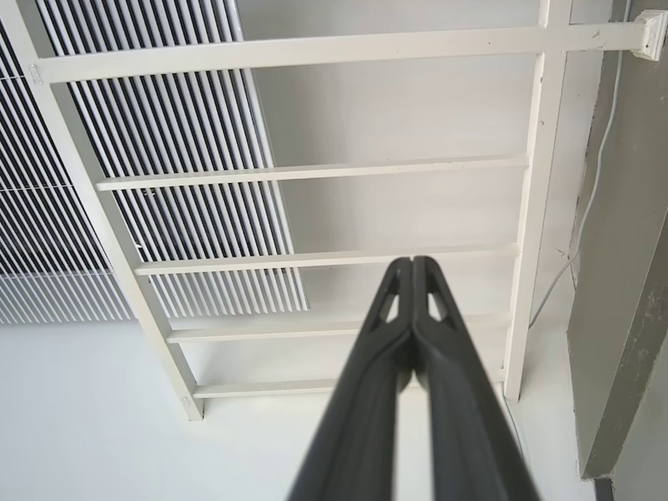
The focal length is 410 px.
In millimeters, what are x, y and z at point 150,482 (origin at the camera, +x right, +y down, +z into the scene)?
(-476, 609, 1161)

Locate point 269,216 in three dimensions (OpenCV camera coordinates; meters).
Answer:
(-0.136, -0.074, 0.912)

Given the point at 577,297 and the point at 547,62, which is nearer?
the point at 547,62

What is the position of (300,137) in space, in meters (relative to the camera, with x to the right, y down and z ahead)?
(-0.077, -0.270, 0.990)

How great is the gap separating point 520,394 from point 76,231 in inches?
48.23

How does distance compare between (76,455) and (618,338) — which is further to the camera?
(76,455)

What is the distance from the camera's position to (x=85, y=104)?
83.7 cm

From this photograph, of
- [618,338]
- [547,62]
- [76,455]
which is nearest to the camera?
[547,62]

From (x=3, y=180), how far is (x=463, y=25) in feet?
3.730

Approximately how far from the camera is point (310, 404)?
114.0 centimetres

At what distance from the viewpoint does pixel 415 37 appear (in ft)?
2.026

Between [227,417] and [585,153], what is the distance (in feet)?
3.760

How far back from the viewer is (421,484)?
3.322 feet

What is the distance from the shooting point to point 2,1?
0.684m

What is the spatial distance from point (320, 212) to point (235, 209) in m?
0.249

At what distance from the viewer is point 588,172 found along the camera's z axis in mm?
852

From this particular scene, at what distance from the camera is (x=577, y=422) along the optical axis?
97.5 cm

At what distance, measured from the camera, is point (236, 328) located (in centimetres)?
108.8

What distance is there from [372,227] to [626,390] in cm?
69.8

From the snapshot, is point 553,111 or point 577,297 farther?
point 577,297

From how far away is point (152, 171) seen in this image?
0.902 m

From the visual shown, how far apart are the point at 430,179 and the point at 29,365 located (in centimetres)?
127.8

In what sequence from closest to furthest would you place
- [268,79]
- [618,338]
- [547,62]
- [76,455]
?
[547,62], [618,338], [268,79], [76,455]
